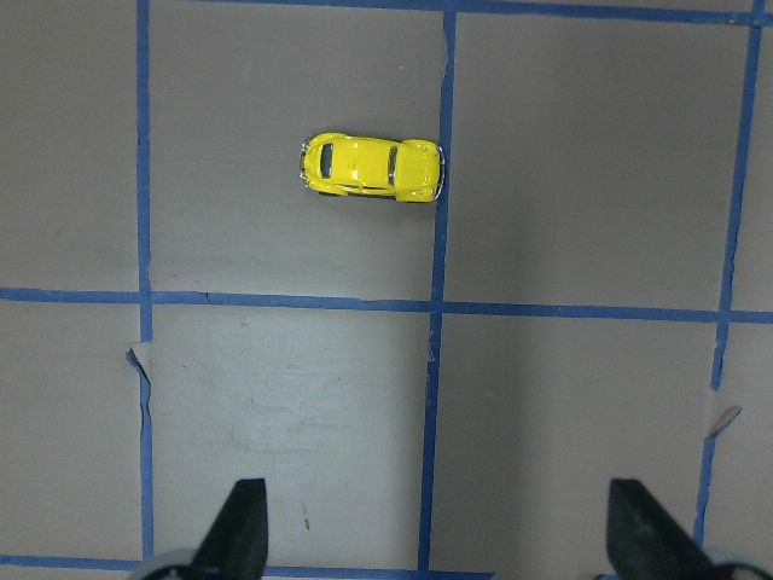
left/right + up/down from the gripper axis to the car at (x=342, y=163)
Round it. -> In the gripper's own frame, pointing the fingers straight at the car at (x=342, y=163) calls for a shift of 5 cm to the left and 13 cm up.
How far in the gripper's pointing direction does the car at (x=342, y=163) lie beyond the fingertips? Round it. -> Depth-wise, along the approach, the car at (x=342, y=163) lies in front of the fingers by 27 cm.
